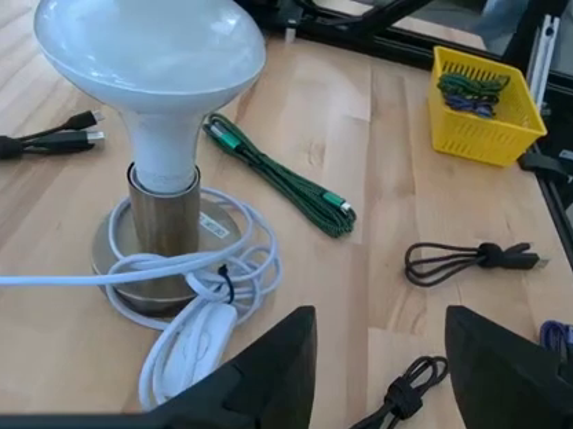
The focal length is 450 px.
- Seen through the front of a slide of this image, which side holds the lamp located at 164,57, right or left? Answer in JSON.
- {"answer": "left"}
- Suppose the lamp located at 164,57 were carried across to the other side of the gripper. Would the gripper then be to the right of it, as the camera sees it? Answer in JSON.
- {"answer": "no"}
